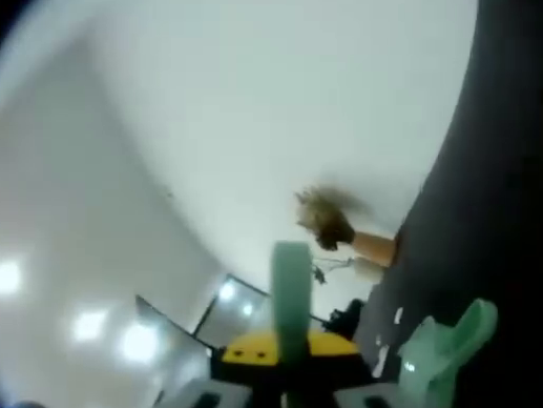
Identify the one closer to the camera: the spot at [154, 225] or the spot at [249, 141]. Answer: The spot at [249, 141].
distance from camera to the spot at [305, 191]? Use metres. Round it. Answer: 0.74 m.
For this image, determine the depth of the spot at [169, 175]. Use metres. Round it. Answer: 1.24 m.
From the camera, how far is the spot at [172, 169]? Use metres. Round it. Answer: 1.16 m.
